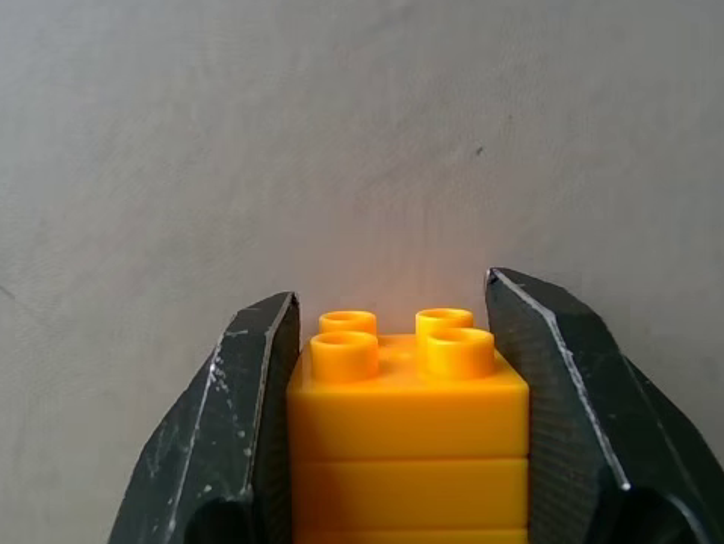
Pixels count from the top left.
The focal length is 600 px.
Input: In this image, which is closer: pixel column 700, row 127 or the yellow cube at column 410, row 469?
A. the yellow cube at column 410, row 469
B. pixel column 700, row 127
Output: A
Input: So is pixel column 535, row 52 further from the camera than 200 millimeters, would you say?
A. Yes
B. No
Output: B
Input: Tell me the distance from the camera to pixel column 32, row 206.
A. 115 millimeters
B. 59 millimeters
Output: A
Input: depth of pixel column 266, row 268
A. 110 millimeters
B. 874 millimeters
C. 219 millimeters
D. 438 millimeters
Output: A
Input: Can you tell how far pixel column 85, row 21 is from the camera?
A. 111 millimeters
B. 501 millimeters
C. 52 millimeters
D. 236 millimeters
Output: A
Input: From the camera, how far is pixel column 58, row 262?
A. 68 millimeters
B. 115 millimeters
C. 193 millimeters
D. 40 millimeters
Output: B
Input: Let me know the depth of pixel column 14, row 74.
A. 113 millimeters
B. 13 millimeters
C. 55 millimeters
D. 27 millimeters
Output: A
Input: Determine the distance from pixel column 266, row 268 to pixel column 32, row 206.
A. 49 millimeters
B. 26 millimeters
Output: A
